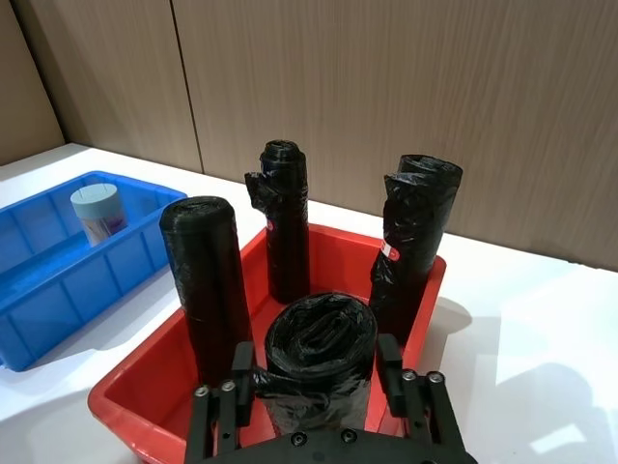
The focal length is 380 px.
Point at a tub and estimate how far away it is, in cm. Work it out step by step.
Position in the image: (99, 214)
Endpoints: (80, 220), (121, 201)
Size in the image = √((121 - 80)² + (220 - 201)²) = 45 px
Actual size ≈ 4.8 cm
Depth = focal length × actual size / size in the image = 380 × 4.8 / 45 = 40.5 cm
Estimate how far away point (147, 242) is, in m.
0.415
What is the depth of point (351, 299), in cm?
16.2
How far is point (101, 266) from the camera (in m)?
0.371
